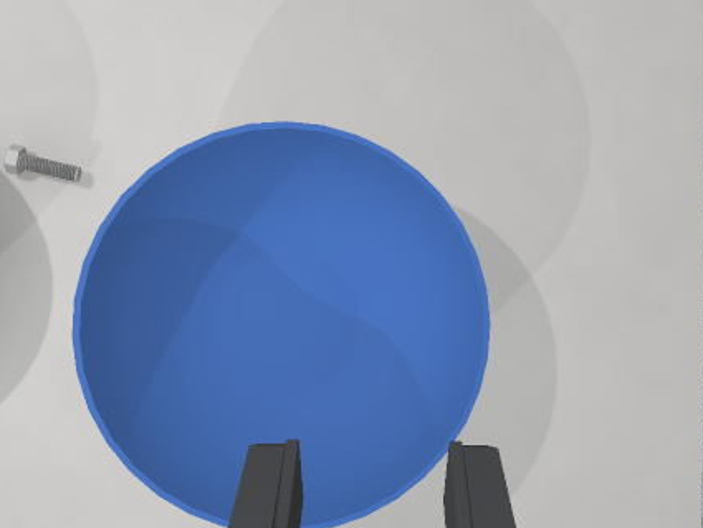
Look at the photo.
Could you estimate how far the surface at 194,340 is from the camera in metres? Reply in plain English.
Maybe 0.368 m.
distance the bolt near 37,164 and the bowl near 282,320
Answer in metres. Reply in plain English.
Around 0.141 m, point to point.
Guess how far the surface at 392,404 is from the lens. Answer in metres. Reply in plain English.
0.365 m.
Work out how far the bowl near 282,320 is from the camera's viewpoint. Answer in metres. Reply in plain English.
0.375 m.
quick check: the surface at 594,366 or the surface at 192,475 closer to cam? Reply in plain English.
That's the surface at 192,475.
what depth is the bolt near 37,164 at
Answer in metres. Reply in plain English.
Somewhere near 0.360 m.
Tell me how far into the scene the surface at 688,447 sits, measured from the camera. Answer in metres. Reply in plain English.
The surface at 688,447 sits about 0.403 m away.
